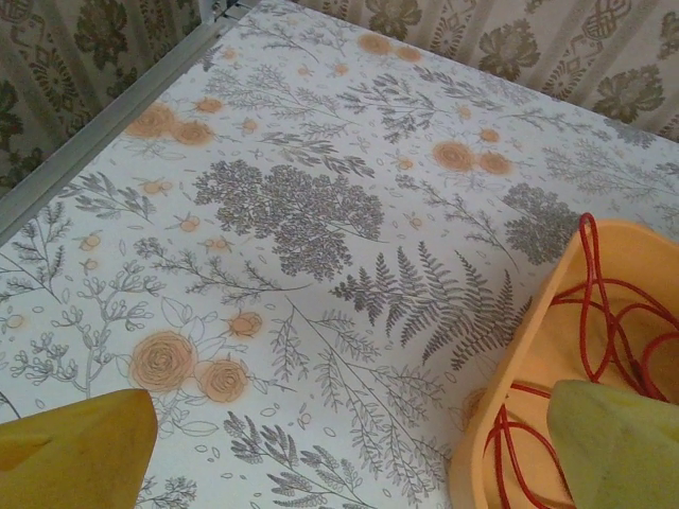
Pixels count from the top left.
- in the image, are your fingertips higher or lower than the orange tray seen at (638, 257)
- Lower.
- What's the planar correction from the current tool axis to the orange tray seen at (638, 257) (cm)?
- Right by 21.3 centimetres / down by 6.0 centimetres.
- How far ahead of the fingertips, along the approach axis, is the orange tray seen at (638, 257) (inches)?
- 7.9 inches.
